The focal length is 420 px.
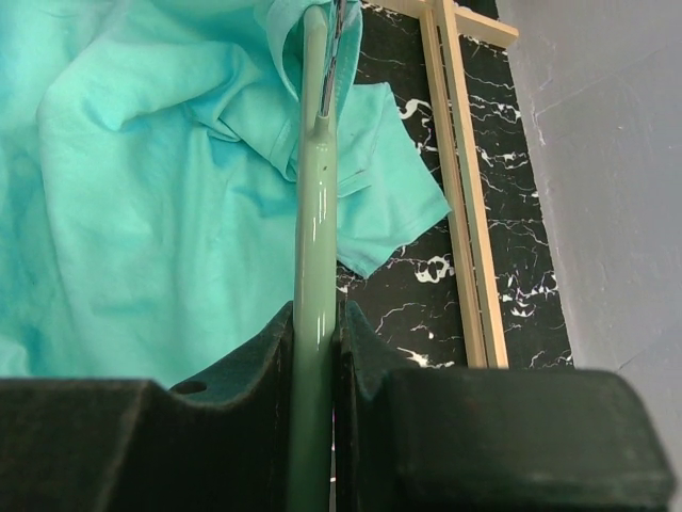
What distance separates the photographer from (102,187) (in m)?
0.25

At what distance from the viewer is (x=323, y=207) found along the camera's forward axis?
124mm

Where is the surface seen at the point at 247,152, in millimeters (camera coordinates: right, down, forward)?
(-75, -86, 334)

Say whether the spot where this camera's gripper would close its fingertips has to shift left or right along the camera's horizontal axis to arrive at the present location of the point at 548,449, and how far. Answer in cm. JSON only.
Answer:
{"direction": "right", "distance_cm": 2.3}

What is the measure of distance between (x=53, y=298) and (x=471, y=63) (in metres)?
0.48

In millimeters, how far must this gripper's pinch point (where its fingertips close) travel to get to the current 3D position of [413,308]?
251

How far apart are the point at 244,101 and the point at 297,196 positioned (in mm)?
206

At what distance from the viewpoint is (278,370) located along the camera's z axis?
84mm

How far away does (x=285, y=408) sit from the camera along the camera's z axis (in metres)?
0.09

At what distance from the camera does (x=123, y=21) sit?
25.4 cm

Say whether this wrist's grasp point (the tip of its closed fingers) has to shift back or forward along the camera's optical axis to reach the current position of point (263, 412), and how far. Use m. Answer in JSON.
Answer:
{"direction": "back", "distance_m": 0.088}

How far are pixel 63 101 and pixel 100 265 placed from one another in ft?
0.31

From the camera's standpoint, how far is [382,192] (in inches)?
15.25

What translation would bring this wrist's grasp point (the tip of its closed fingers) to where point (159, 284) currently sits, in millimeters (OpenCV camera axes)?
(-109, -1, 119)

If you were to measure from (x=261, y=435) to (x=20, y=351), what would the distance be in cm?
24.5

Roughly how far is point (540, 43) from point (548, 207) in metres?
0.20

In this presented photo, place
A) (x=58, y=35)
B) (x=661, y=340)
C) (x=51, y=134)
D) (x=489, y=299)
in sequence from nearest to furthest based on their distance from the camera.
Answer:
(x=51, y=134), (x=58, y=35), (x=489, y=299), (x=661, y=340)

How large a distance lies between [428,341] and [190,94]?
28.1 cm

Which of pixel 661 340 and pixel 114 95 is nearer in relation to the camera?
pixel 114 95

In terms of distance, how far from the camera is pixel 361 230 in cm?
36.0

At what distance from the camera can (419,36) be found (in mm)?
464

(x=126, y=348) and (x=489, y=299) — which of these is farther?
(x=489, y=299)

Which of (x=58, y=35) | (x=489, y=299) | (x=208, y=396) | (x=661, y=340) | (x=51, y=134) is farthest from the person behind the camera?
(x=661, y=340)

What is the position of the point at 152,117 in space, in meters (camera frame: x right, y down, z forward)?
(-0.126, -0.095, 0.278)

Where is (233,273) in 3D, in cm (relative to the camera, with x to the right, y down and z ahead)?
(-8.1, 1.0, 31.6)

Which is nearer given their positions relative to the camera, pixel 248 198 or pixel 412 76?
pixel 248 198

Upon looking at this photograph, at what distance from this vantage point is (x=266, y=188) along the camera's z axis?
0.34 metres
